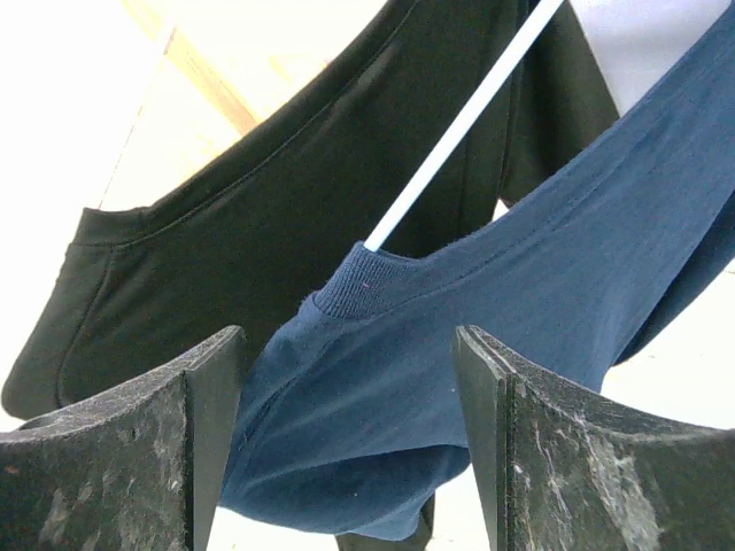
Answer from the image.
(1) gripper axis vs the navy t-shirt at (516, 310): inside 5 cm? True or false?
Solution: False
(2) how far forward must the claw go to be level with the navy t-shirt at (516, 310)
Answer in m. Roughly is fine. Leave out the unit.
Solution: 0.03
